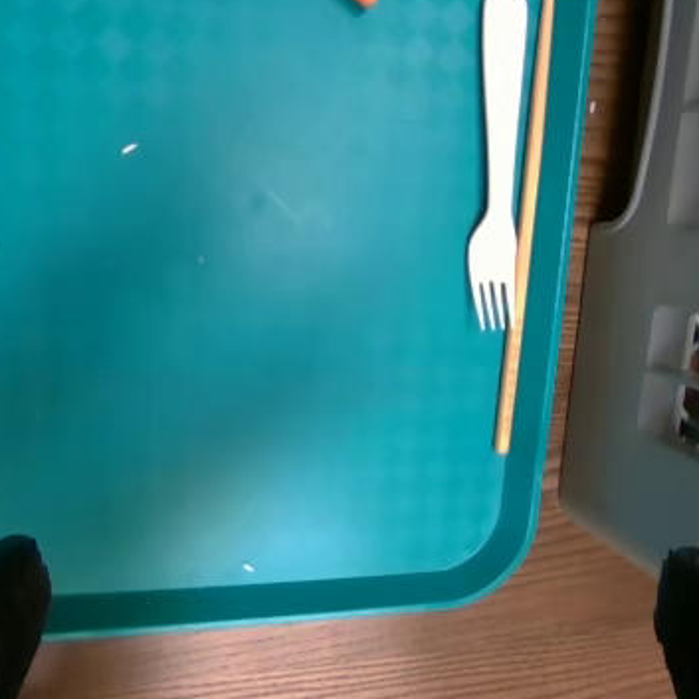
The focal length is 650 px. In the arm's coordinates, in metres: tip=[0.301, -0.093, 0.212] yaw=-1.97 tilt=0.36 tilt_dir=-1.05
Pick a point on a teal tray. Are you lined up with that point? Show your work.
Teal tray: at (191, 361)
Where the gripper would land: (247, 338)
Gap right in the picture ≈ -0.026 m
Gap up in the picture ≈ -0.010 m
Picture right, in the arm's axes = (cos(yaw), sin(yaw)) = (cos(-1.97), sin(-1.97)) = (-0.389, -0.921)
Picture up, in the arm's axes = (-sin(yaw), cos(yaw)) = (0.921, -0.389)
Move = gap right × picture right + gap up × picture up = -0.026 × (-0.389, -0.921) + (-0.010) × (0.921, -0.389) = (0.001, 0.028) m
Goal = tip + move = (0.301, -0.093) + (0.001, 0.028) = (0.302, -0.065) m
Length of the move = √(0.001² + 0.028²) = 0.028 m
Lined up (within 0.02 m)? 0.028 ≥ 0.02, so no
